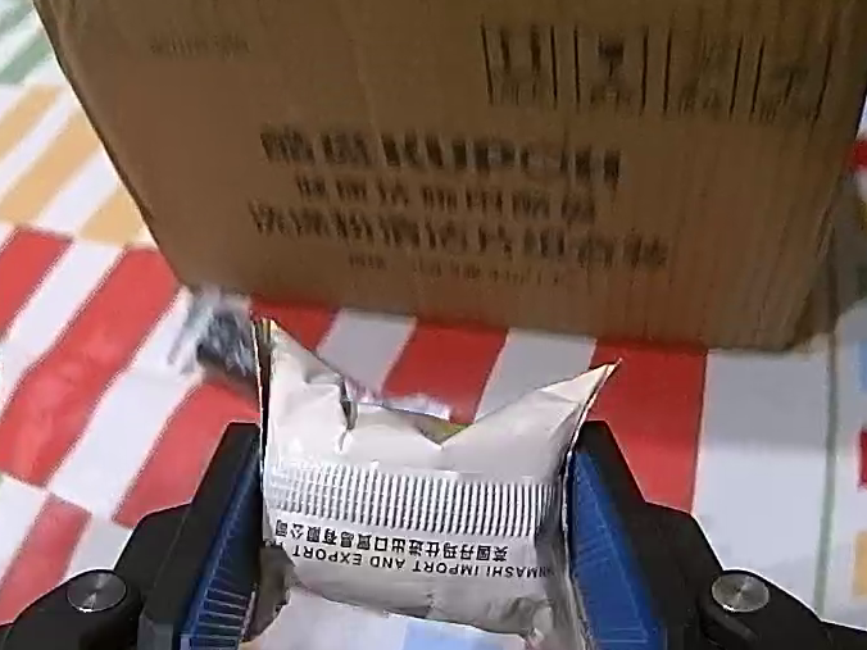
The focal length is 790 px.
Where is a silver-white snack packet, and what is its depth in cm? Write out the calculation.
Position in the image: (386, 507)
Edges: (262, 474), (565, 512)
Span in the image = √((565 − 262)² + (512 − 474)²) = 305 px
Real span ≈ 4.1 cm
Depth = focal length × real span / span in the image = 790 × 4.1 / 305 = 10.6 cm
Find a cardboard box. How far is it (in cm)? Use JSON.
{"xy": [529, 49], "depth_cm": 17.8}
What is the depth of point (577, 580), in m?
0.100
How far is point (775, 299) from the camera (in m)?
0.224
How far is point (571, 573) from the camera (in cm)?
10.2
